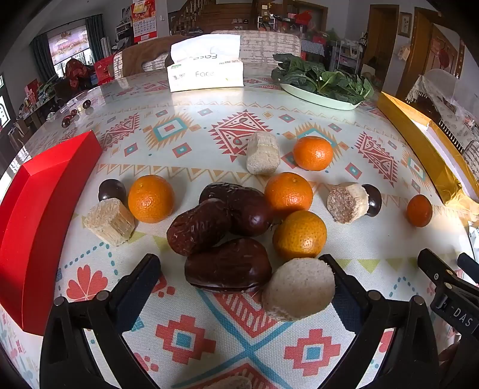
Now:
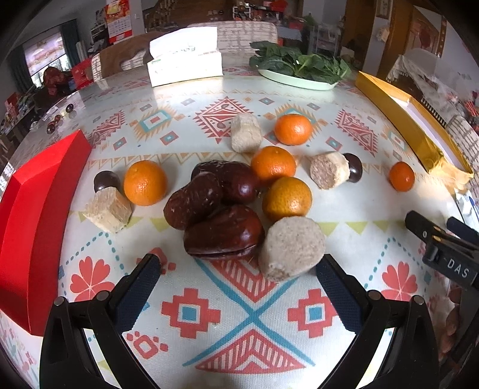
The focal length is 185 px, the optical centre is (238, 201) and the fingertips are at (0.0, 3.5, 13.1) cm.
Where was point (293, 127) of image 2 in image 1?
[314, 152]
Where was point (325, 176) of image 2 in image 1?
[342, 209]
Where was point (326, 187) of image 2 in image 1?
[342, 220]
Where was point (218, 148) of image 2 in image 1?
[232, 167]
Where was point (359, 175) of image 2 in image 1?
[377, 209]
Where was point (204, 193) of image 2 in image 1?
[211, 223]
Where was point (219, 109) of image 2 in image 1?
[237, 123]
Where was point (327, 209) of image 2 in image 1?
[340, 244]
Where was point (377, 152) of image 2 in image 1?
[396, 182]
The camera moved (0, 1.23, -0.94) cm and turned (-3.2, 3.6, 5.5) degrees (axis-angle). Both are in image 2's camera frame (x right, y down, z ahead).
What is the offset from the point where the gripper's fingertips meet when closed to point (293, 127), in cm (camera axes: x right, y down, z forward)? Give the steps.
In image 1: (314, 152)
Lens distortion: small
With the camera's turn undone = (314, 152) rotated by (3.2, -3.6, -5.5) degrees = (296, 136)
Shift in y = 136 - 127 = 9 px, too small to triangulate
Depth ≈ 15.3 cm
Right of the camera ≈ 5.0 cm
Down from the camera ≈ -6.8 cm
From the fingertips = (right, down, depth) - fingertips = (5.0, -6.8, 15.3) - (0.0, 3.5, 13.1) = (5.0, -10.3, 2.2) cm
Between the fingers? no
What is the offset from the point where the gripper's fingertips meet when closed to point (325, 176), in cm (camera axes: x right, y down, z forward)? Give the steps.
In image 1: (342, 209)
Lens distortion: too large to triangulate
Depth ≈ 13.8 cm
Right of the camera ≈ 7.0 cm
Down from the camera ≈ -2.1 cm
From the fingertips = (right, down, depth) - fingertips = (7.0, -2.1, 13.8) - (0.0, 3.5, 13.1) = (7.0, -5.6, 0.7) cm
Between the fingers? no
